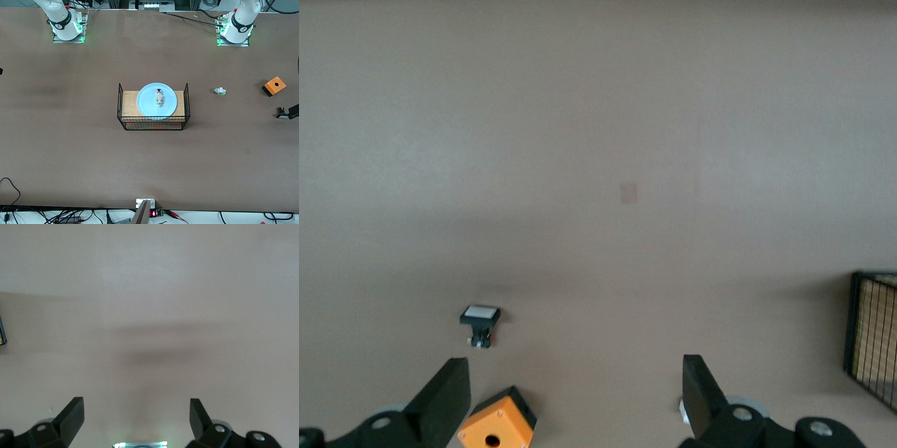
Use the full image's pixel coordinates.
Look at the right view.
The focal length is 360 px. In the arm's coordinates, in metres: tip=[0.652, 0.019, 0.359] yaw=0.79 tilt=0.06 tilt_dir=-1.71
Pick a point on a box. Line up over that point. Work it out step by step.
Box: pixel (496, 432)
Going straight down, the gripper lands at: (606, 239)
Gap right in the picture ≈ -0.153 m
Gap up in the picture ≈ -0.260 m
Picture right, in the arm's axes = (cos(yaw), sin(yaw)) = (cos(0.79), sin(0.79)) = (0.704, 0.710)
Picture up, in the arm's axes = (-sin(yaw), cos(yaw)) = (-0.710, 0.704)
Move = gap right × picture right + gap up × picture up = -0.153 × (0.704, 0.710) + (-0.260) × (-0.710, 0.704) = (0.077, -0.292) m
Goal = tip + move = (0.652, 0.019) + (0.077, -0.292) = (0.729, -0.273) m
Length of the move = √(0.077² + (-0.292)²) = 0.302 m
Lined up to begin with (within 0.02 m)? 0.302 ≥ 0.02, so no
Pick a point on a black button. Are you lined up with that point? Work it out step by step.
Black button: pixel (481, 320)
Going straight down, the gripper lands at: (606, 239)
Gap right in the picture ≈ -0.178 m
Gap up in the picture ≈ -0.110 m
Picture right, in the arm's axes = (cos(yaw), sin(yaw)) = (cos(0.79), sin(0.79)) = (0.704, 0.710)
Picture up, in the arm's axes = (-sin(yaw), cos(yaw)) = (-0.710, 0.704)
Move = gap right × picture right + gap up × picture up = -0.178 × (0.704, 0.710) + (-0.110) × (-0.710, 0.704) = (-0.047, -0.204) m
Goal = tip + move = (0.652, 0.019) + (-0.047, -0.204) = (0.605, -0.185) m
Length of the move = √((-0.047)² + (-0.204)²) = 0.209 m
Lined up (within 0.02 m)? 0.209 ≥ 0.02, so no
